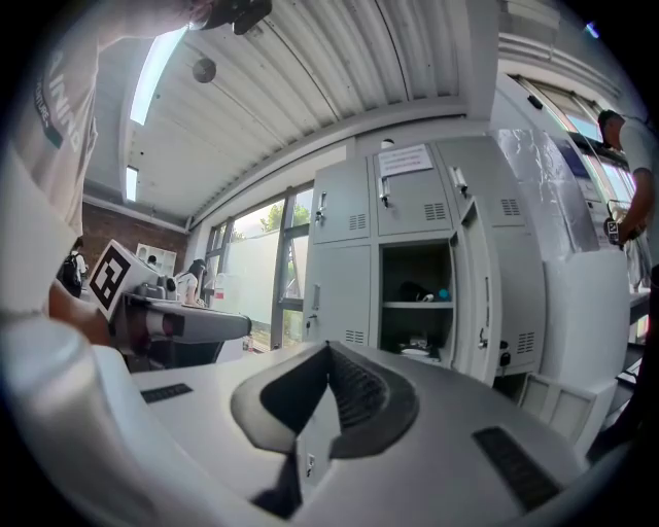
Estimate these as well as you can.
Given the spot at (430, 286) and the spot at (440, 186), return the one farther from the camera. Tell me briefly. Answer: The spot at (430, 286).
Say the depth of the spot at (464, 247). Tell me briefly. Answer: 31.8 centimeters.
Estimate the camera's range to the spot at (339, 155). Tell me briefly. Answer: About 149.9 centimeters.
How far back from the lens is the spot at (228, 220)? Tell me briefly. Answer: Estimated at 277.7 centimeters.
